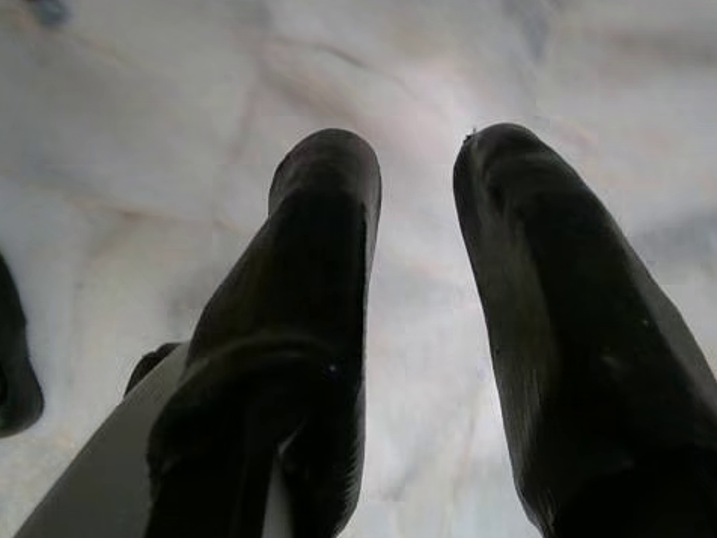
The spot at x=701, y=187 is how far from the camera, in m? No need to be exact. 0.64 metres
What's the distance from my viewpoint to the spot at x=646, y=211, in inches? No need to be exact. 25 inches
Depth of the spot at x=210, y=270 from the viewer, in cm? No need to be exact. 63 centimetres
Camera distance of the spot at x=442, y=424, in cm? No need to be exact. 67 centimetres
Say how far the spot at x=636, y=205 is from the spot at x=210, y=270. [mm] 466 millimetres
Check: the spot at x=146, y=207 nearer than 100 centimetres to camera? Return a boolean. true
